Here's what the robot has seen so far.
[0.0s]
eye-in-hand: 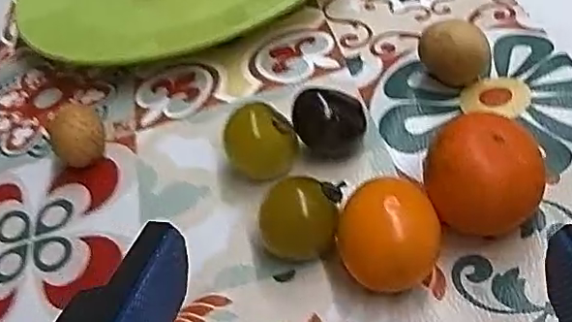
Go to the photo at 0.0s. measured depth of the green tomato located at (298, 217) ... 18.0 centimetres
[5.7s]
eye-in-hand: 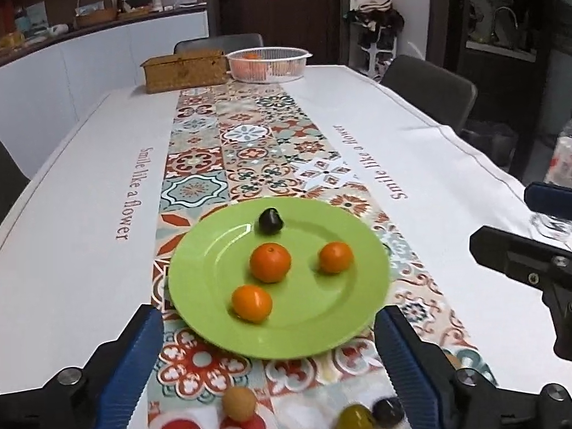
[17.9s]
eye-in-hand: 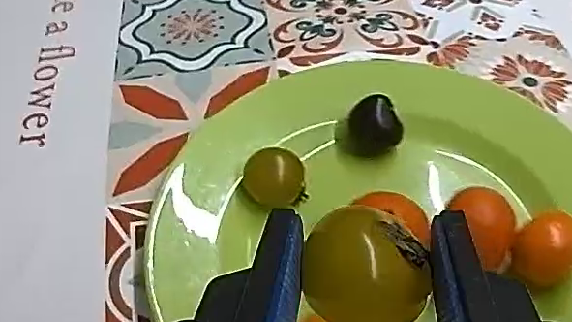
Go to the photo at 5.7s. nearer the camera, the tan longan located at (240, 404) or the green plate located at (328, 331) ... The tan longan
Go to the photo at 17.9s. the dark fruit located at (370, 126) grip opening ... 3.0 centimetres
